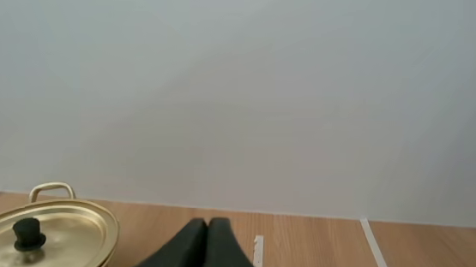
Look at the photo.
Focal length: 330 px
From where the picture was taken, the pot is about 33.2 centimeters away.
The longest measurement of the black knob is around 3.2 centimeters.
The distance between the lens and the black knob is 32.9 centimeters.
